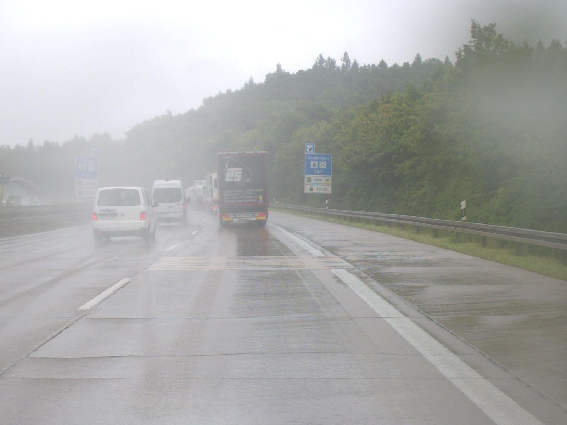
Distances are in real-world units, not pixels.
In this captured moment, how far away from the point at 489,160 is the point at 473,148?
3624mm

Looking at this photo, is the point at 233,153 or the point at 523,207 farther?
the point at 233,153

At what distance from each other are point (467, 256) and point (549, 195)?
42.0 feet

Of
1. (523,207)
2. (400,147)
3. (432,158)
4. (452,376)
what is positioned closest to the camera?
(452,376)

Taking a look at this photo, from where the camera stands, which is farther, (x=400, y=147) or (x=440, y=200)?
(x=400, y=147)

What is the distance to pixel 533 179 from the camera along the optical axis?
40.8 metres

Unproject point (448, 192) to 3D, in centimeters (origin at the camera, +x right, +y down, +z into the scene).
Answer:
(867, -102, 6398)

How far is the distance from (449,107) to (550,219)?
21940 mm

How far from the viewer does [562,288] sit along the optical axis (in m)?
19.0

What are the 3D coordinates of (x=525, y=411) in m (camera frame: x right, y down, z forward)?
(1.72, 1.41, 8.68)

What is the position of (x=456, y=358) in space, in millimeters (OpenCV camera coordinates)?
(1616, 1350, 11334)

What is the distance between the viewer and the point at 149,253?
39857mm

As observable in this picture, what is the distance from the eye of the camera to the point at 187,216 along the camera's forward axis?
66141 mm

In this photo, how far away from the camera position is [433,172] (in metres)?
63.9

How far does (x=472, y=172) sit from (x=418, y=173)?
12.8 meters

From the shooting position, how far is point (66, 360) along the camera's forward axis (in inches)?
437

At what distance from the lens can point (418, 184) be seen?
73883 millimetres

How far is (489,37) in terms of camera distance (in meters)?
63.4

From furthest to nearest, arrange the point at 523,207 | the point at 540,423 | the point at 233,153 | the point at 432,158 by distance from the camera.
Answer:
the point at 432,158, the point at 233,153, the point at 523,207, the point at 540,423

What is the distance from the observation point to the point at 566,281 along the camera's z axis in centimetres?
2144

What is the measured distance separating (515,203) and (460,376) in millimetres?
36206

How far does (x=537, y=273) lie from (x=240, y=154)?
130 feet

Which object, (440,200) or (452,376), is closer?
(452,376)
